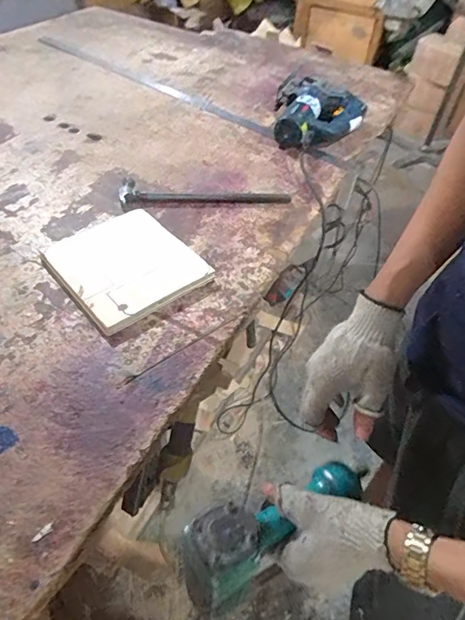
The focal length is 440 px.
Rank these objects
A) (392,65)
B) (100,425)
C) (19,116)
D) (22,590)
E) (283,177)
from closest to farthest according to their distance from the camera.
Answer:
(22,590), (100,425), (283,177), (19,116), (392,65)

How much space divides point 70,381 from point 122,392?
0.210ft

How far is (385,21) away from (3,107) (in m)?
1.96

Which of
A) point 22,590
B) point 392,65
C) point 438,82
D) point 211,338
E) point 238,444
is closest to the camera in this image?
point 22,590

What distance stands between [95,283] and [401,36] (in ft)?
7.68

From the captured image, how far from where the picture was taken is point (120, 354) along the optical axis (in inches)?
21.54

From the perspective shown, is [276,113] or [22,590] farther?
[276,113]

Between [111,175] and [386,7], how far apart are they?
2.06 meters

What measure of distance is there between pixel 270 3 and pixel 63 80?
5.552ft

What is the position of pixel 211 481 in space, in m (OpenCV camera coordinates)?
(-0.057, 0.460, 1.174)

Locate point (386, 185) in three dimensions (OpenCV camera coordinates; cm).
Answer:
(78.3, -63.2, 222.4)

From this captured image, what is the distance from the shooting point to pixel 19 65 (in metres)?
1.07

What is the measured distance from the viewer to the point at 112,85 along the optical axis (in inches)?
40.50

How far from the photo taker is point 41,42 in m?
1.17

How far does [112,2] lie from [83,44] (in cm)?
91.2

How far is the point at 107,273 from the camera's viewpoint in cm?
61.6

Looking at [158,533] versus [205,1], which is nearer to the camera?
[158,533]

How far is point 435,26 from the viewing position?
2.15 metres

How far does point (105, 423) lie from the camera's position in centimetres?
48.5

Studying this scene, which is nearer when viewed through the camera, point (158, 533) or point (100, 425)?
point (100, 425)

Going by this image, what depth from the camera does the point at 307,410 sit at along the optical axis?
0.47 metres

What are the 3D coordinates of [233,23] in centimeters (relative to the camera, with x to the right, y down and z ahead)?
(0.5, -149.2, 228.7)

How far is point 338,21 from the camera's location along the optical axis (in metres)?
2.27
